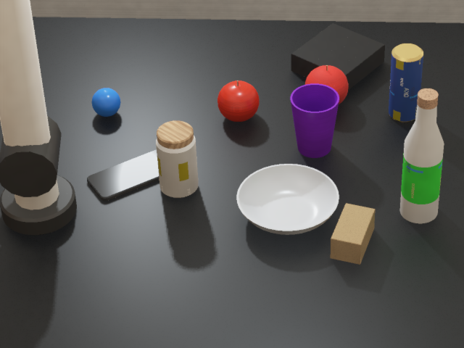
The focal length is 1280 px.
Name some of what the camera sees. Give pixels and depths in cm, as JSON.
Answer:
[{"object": "phone", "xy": [125, 176], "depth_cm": 211.9}, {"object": "bottle", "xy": [422, 162], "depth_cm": 193.8}]

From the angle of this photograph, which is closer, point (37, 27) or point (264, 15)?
point (37, 27)

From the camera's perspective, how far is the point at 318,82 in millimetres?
2213

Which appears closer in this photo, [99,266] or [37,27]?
[99,266]

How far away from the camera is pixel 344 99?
7.460 ft

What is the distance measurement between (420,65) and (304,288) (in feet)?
1.55

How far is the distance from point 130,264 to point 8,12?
1.433 feet

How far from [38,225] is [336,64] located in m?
0.63

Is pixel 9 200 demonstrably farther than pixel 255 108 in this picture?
No

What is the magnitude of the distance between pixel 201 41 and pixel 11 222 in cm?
59.9

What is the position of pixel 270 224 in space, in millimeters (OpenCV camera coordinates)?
(60, 80, 2022)

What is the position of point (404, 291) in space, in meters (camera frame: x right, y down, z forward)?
(0.256, 0.175, 1.904)

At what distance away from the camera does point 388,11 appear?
2.67 m

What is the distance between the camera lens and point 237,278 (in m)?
1.94

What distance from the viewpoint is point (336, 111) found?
6.893ft

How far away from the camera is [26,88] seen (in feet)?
6.16

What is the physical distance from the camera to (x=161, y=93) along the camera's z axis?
2.31m

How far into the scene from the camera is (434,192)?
1.98m
